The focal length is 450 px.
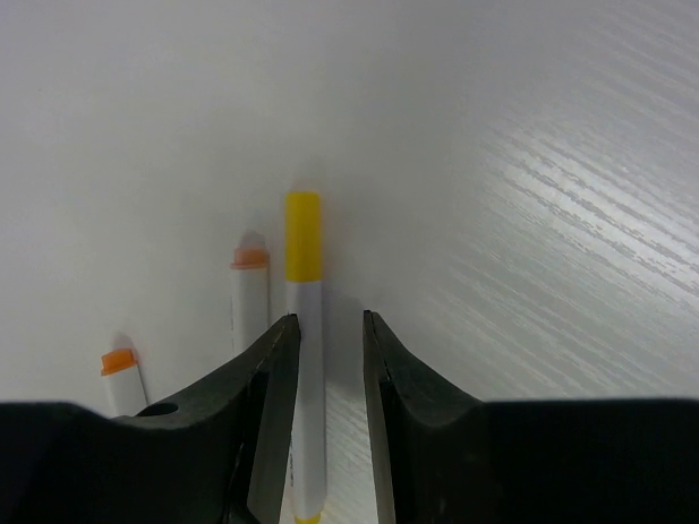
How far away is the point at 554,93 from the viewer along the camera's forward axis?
138 millimetres

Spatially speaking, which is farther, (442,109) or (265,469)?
(442,109)

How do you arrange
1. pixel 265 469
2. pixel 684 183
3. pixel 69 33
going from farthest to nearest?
pixel 69 33 → pixel 684 183 → pixel 265 469

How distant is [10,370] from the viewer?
0.185 meters

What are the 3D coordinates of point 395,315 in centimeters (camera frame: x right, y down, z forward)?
(1.6, 1.8, 15.4)

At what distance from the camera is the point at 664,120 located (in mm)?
134

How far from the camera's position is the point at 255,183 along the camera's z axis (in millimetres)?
158

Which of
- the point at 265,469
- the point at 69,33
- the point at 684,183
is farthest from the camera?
the point at 69,33

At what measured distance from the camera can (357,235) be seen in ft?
0.502

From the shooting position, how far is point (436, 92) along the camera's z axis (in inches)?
5.67

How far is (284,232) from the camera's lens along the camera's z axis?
157 millimetres

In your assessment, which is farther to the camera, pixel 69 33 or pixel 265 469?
pixel 69 33

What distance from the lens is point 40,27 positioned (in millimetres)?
167

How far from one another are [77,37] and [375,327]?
0.504 feet

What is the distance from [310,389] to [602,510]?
0.435 feet

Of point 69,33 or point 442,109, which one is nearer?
point 442,109

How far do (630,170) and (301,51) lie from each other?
0.366 ft

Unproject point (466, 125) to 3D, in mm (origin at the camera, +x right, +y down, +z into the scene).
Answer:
(37, -44, 143)

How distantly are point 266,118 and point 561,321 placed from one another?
120mm

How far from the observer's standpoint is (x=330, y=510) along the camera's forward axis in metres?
0.166

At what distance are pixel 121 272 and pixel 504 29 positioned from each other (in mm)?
159

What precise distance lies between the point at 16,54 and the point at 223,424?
0.605ft

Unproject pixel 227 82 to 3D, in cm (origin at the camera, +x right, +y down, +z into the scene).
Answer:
(-4.3, -6.3, 15.6)
